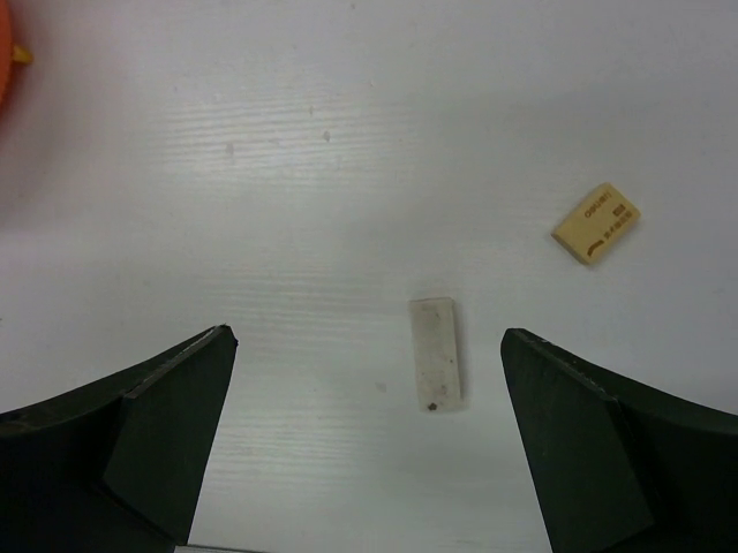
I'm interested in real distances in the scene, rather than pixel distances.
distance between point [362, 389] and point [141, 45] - 22.3 centimetres
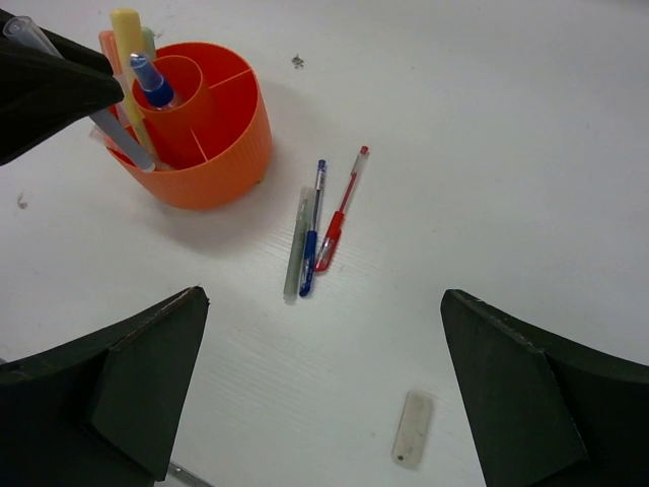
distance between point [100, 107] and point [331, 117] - 28.0 centimetres
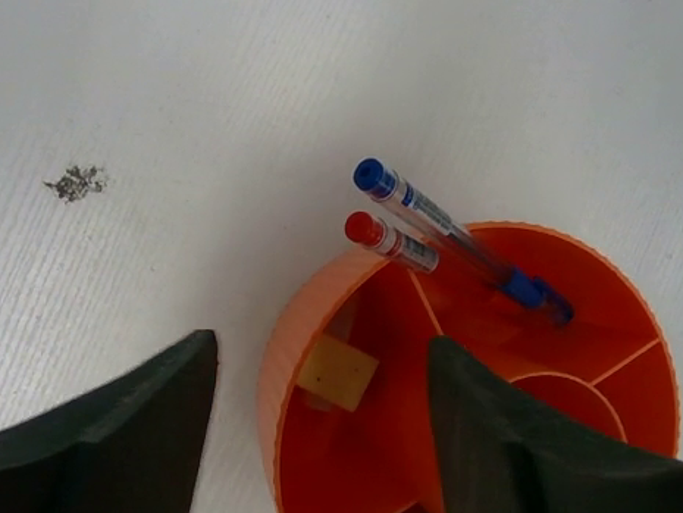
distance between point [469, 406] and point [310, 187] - 17.9 centimetres
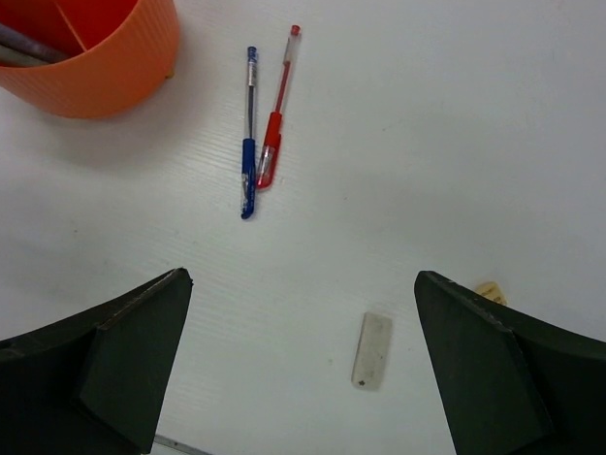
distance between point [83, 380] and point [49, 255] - 26.4 centimetres
